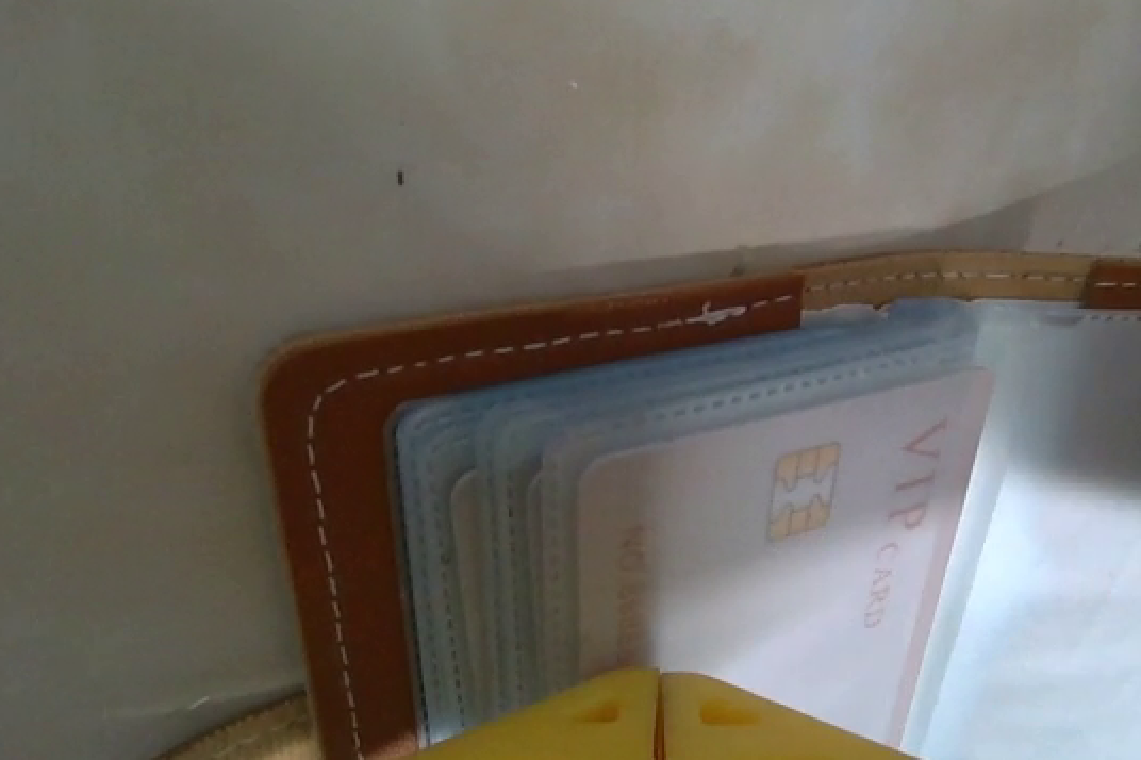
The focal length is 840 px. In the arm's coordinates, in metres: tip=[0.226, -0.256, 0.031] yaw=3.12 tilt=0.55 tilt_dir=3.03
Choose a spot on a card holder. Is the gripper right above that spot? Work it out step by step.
Card holder: at (350, 609)
Where the gripper would land: (593, 622)
Error right in the picture ≈ -0.027 m
Error up in the picture ≈ 0.018 m
Picture right, in the arm's axes = (cos(yaw), sin(yaw)) = (cos(3.12), sin(3.12)) = (-1.000, 0.022)
Picture up, in the arm's axes = (-sin(yaw), cos(yaw)) = (-0.022, -1.000)
Move = error right * picture right + error up * picture up = -0.027 * (-1.000, 0.022) + 0.018 * (-0.022, -1.000) = (0.027, -0.019) m
Target = tip + move = (0.226, -0.256) + (0.027, -0.019) = (0.253, -0.275) m
Length of the move = sqrt(0.027^2 + (-0.019)^2) = 0.033 m
Lined up (within 0.02 m)? 0.033 >= 0.02, so no
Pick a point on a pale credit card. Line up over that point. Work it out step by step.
Pale credit card: at (765, 556)
Where the gripper would land: (593, 622)
Error right in the picture ≈ 0.015 m
Error up in the picture ≈ 0.014 m
Picture right, in the arm's axes = (cos(yaw), sin(yaw)) = (cos(3.12), sin(3.12)) = (-1.000, 0.022)
Picture up, in the arm's axes = (-sin(yaw), cos(yaw)) = (-0.022, -1.000)
Move = error right * picture right + error up * picture up = 0.015 * (-1.000, 0.022) + 0.014 * (-0.022, -1.000) = (-0.015, -0.014) m
Target = tip + move = (0.226, -0.256) + (-0.015, -0.014) = (0.211, -0.270) m
Length of the move = sqrt((-0.015)^2 + (-0.014)^2) = 0.021 m
Lined up to begin with (within 0.02 m)? 0.021 >= 0.02, so no
